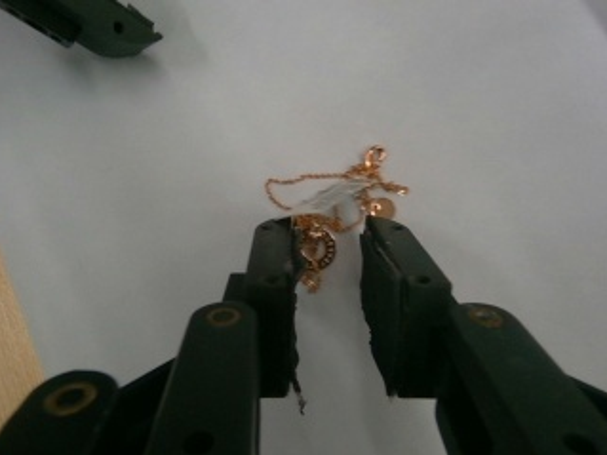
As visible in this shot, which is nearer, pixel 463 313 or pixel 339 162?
pixel 463 313

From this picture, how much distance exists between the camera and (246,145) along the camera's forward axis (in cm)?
12.5

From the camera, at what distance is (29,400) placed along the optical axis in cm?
5.5

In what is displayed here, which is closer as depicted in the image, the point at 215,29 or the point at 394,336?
the point at 394,336

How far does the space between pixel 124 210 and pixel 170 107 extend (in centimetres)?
3.5

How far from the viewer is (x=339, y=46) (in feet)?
0.418

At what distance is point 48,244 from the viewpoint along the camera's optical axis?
0.123 metres

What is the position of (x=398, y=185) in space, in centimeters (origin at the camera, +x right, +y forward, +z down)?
(2.8, 12.1, -1.2)

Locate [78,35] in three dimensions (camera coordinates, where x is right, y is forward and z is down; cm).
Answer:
(-6.1, 11.1, -5.3)

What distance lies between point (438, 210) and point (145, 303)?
0.295 feet

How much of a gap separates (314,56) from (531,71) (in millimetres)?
65

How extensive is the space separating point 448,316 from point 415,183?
58 millimetres

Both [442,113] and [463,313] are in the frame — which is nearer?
[463,313]

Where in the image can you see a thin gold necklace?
[366,179]

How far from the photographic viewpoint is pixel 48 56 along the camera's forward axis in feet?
0.426

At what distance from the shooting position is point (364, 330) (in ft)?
0.386

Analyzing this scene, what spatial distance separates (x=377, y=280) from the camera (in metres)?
0.086

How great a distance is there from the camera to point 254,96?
0.415 feet
